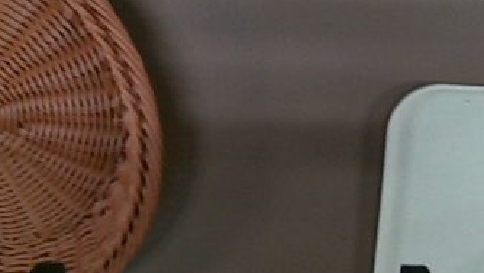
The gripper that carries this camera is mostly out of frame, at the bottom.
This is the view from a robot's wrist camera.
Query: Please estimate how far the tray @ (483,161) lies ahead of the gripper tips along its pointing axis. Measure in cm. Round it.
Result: ~22 centimetres
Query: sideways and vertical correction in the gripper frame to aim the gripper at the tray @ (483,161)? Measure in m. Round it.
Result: 0.15 metres to the right / 0.03 metres down
